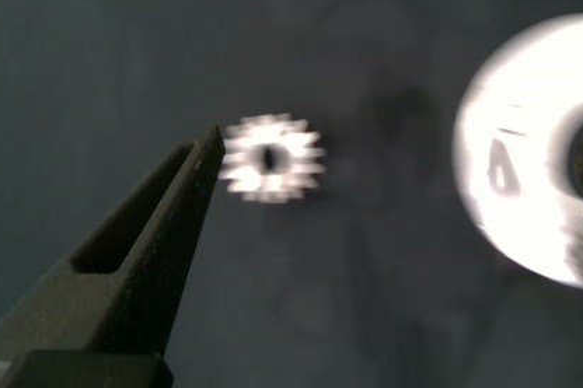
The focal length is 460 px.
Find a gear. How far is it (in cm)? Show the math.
Position in the image: (269, 165)
Edges: (271, 115), (271, 202)
Size in the image = 202 − 115 = 87 px
Actual size ≈ 4.5 cm
Depth = focal length × actual size ÷ size in the image = 460 × 4.5 ÷ 87 = 23.8 cm
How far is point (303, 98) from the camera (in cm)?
23.5
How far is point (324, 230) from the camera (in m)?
0.242
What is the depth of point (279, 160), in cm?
23.0
